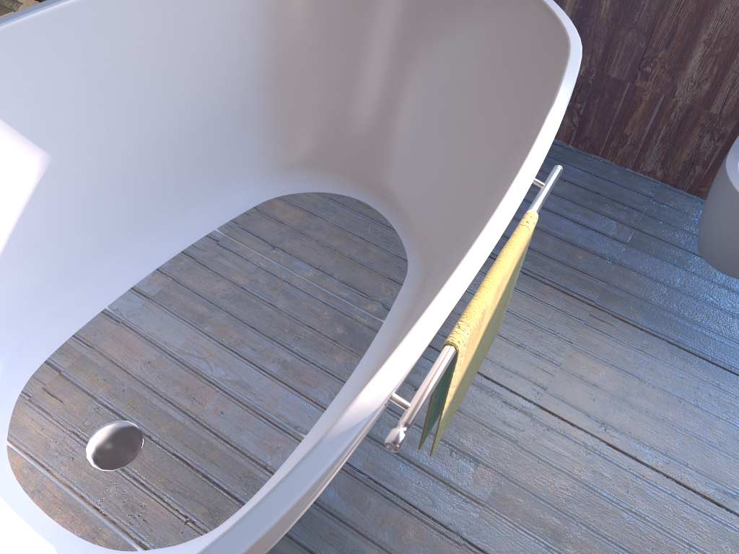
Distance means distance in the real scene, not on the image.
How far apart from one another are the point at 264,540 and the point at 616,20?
6.09 ft

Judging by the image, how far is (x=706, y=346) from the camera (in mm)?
1721

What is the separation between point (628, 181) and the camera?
218 cm

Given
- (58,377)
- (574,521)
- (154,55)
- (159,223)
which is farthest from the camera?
(159,223)

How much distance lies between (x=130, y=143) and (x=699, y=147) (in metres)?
1.73

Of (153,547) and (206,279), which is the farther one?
(206,279)

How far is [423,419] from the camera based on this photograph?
4.99 feet

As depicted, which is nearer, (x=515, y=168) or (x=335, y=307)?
(x=515, y=168)

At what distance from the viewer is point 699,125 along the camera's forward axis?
201 cm

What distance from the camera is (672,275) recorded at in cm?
189

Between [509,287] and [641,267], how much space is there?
0.85m

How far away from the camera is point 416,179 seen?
1.97 meters

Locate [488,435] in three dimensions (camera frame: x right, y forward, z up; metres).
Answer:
(0.28, 1.50, -0.37)

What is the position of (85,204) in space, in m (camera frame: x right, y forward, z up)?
(-0.73, 1.64, 0.19)

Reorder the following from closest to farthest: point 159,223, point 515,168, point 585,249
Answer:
point 515,168
point 159,223
point 585,249

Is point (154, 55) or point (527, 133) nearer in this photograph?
point (527, 133)

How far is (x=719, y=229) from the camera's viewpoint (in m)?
1.70

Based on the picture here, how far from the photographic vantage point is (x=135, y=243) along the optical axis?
1775mm

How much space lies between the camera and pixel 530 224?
1175mm

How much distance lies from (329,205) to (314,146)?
21cm

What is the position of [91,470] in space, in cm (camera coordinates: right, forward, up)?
(-60, 139, -42)

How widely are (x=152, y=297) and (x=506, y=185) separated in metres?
0.99

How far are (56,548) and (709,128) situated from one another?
82.3 inches
